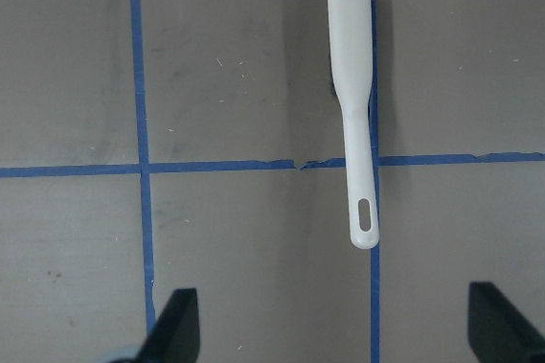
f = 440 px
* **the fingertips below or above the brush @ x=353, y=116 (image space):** below
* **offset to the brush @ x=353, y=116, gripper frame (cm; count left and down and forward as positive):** (-3.7, -5.0, +25.0)
